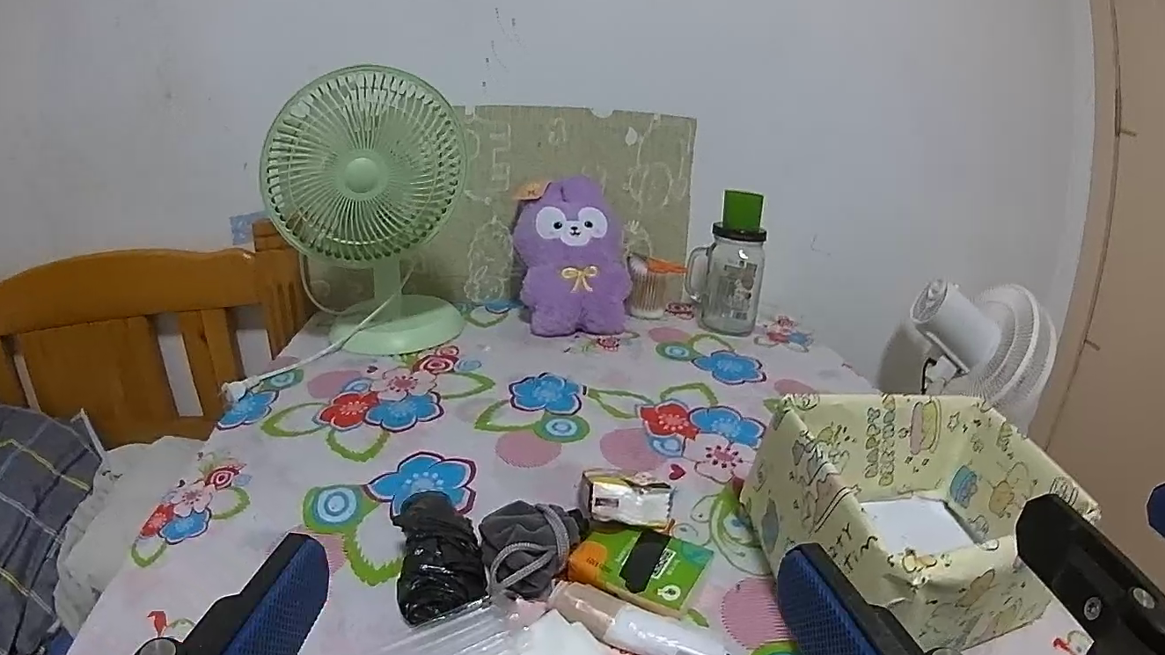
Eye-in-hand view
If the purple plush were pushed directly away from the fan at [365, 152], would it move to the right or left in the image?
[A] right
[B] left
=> [A] right
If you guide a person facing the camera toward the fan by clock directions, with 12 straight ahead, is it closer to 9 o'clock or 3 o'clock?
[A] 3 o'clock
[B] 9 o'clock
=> [A] 3 o'clock
